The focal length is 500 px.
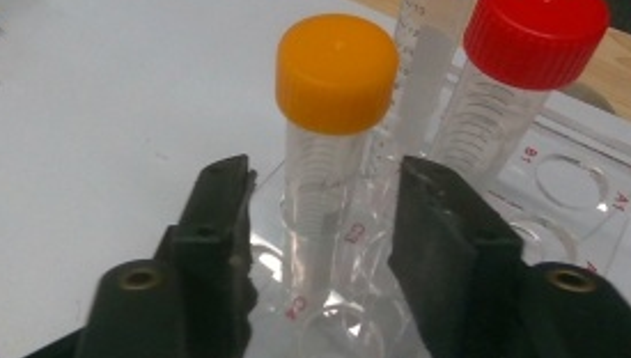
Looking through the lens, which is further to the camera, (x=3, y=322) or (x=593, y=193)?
(x=3, y=322)

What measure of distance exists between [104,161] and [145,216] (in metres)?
0.037

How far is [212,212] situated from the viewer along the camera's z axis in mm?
79

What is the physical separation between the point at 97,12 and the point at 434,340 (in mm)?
269

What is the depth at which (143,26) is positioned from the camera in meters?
0.271

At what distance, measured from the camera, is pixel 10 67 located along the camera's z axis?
0.812 feet

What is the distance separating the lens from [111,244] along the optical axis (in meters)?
0.193

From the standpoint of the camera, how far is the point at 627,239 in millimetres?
210

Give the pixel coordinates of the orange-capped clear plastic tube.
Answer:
(329, 141)

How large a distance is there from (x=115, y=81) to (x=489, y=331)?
223 millimetres

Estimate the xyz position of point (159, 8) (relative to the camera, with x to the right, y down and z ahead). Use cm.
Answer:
(-9.0, -9.9, 28.0)

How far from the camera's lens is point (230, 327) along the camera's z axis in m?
0.077

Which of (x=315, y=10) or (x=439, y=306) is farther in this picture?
(x=315, y=10)

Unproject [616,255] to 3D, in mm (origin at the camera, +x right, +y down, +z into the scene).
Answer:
(117, 30, 206)

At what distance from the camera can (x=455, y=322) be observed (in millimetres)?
78

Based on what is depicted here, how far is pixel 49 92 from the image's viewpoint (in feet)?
0.784

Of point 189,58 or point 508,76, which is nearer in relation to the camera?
point 508,76

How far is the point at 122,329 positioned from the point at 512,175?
4.31 inches
